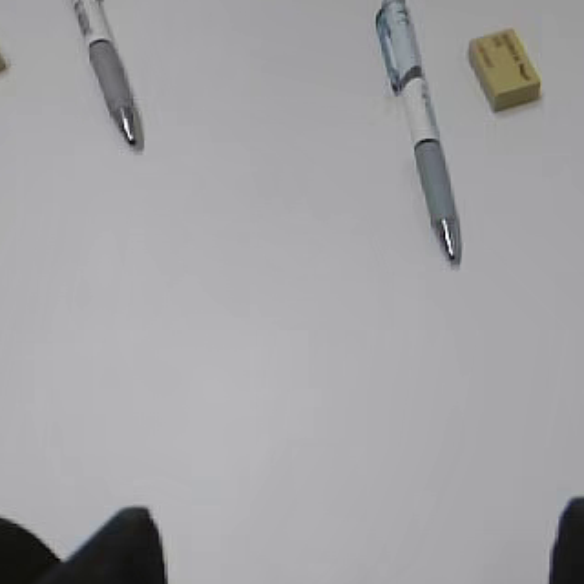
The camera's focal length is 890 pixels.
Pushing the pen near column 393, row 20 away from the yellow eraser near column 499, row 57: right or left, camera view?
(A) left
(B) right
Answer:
A
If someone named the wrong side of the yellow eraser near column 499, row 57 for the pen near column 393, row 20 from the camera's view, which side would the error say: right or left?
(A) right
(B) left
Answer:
A
